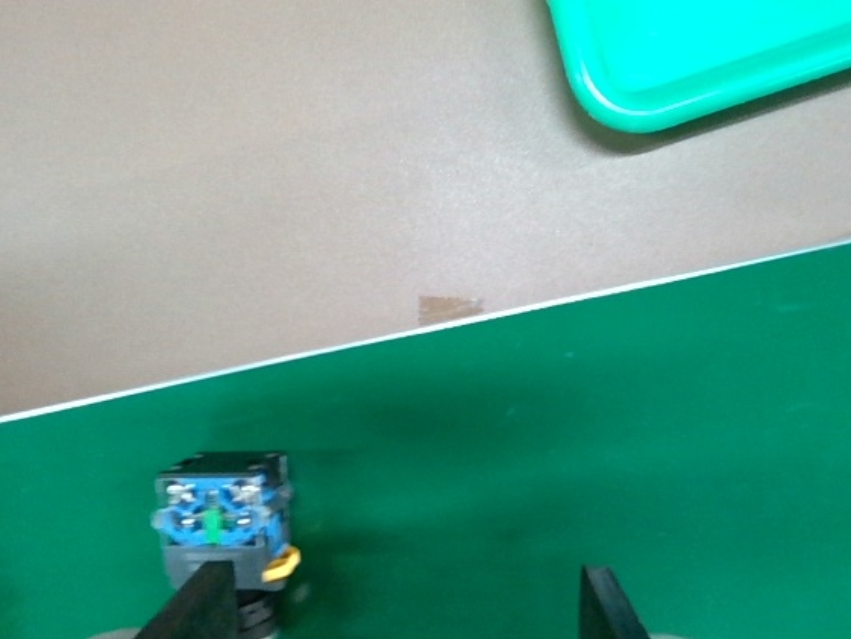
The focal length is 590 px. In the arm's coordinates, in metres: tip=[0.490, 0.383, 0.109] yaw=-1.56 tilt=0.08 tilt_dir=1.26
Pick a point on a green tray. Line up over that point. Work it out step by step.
Green tray: at (721, 62)
Where the gripper would land: (428, 526)
Offset right in the picture ≈ 0.121 m
Offset up in the picture ≈ 0.178 m
Picture right, in the arm's axes = (cos(yaw), sin(yaw)) = (cos(-1.56), sin(-1.56)) = (0.011, -1.000)
Picture up, in the arm's axes = (-sin(yaw), cos(yaw)) = (1.000, 0.011)
Move = offset right * picture right + offset up * picture up = 0.121 * (0.011, -1.000) + 0.178 * (1.000, 0.011) = (0.179, -0.119) m
New position = tip + move = (0.490, 0.383) + (0.179, -0.119) = (0.669, 0.264) m
Distance to move = sqrt(0.179^2 + (-0.119)^2) = 0.215 m
Already lined up (within 0.02 m)? 0.215 >= 0.02, so no
